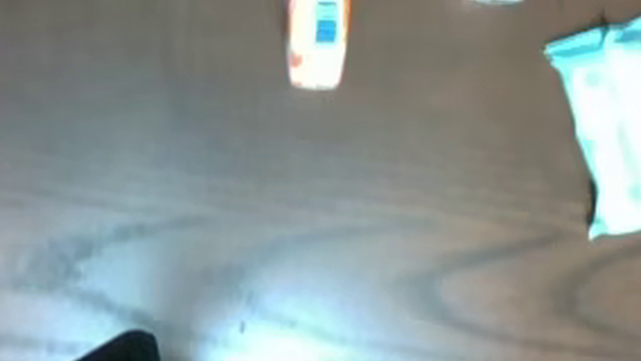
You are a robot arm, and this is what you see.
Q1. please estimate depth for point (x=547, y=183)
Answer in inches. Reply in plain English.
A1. Measured from the camera, point (x=547, y=183) is 17.6in away.

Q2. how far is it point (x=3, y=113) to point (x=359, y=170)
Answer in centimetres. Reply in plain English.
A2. A string stretched from point (x=3, y=113) to point (x=359, y=170) would measure 18.9cm.

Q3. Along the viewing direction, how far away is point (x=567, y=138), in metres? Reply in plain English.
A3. Point (x=567, y=138) sits 0.442m from the camera.

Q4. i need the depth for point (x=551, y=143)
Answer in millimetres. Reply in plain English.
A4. The camera sees point (x=551, y=143) at a depth of 442mm.

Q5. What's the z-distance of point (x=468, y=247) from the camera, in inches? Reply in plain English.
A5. Measured from the camera, point (x=468, y=247) is 17.7in away.

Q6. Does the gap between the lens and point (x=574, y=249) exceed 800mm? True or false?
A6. False.

